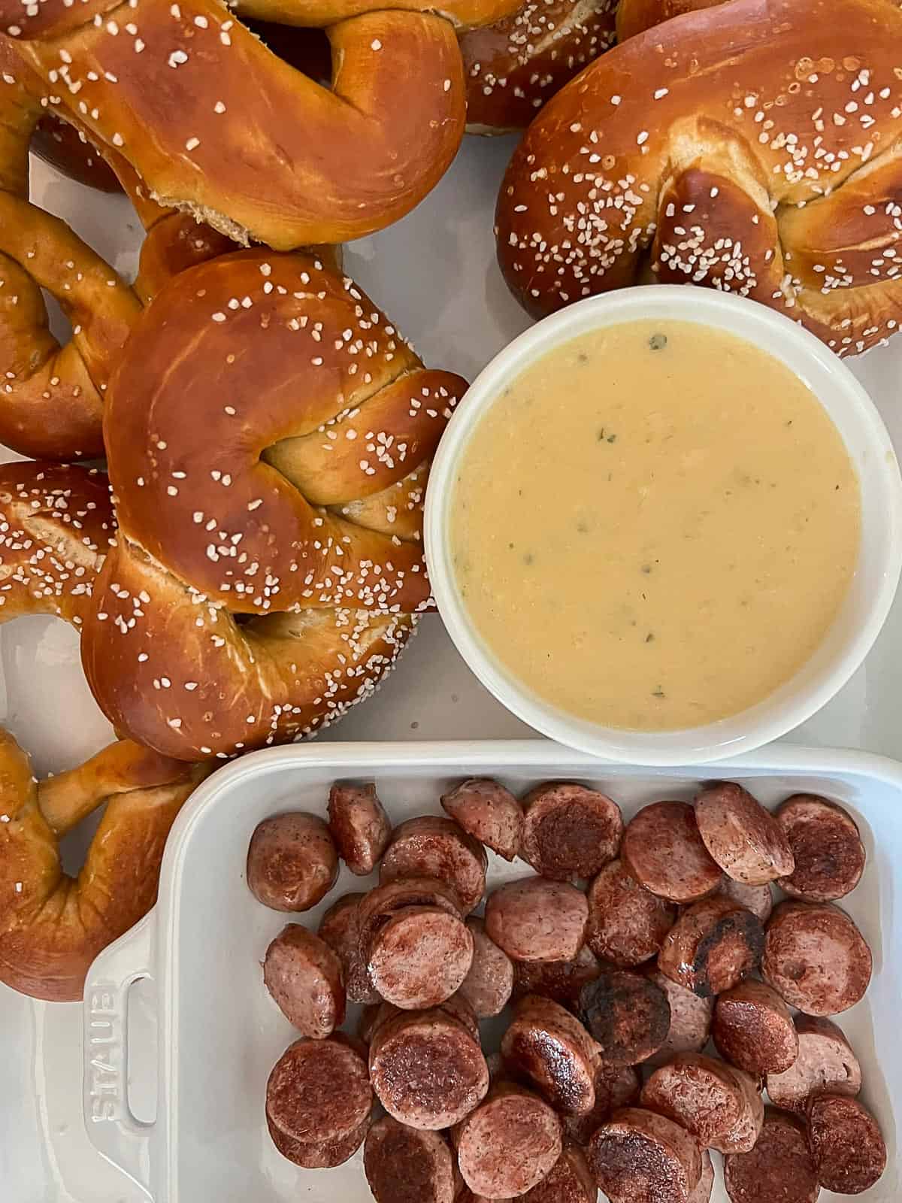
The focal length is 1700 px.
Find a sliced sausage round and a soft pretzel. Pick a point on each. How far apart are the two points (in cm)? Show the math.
Sliced sausage round: pixel (318, 1098), depth ≈ 43.9 cm
Soft pretzel: pixel (258, 507), depth ≈ 40.5 cm
Offset in the image plane ≈ 15.2 cm
Depth offset = 43.9 - 40.5 = 3.4 cm
Straight-line distance = √(offset in the image plane² + depth offset²) = √(15.2² + 3.4²) = 15.6 cm
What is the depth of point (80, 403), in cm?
43.8
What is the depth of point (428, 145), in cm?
39.5
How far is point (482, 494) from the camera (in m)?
0.389
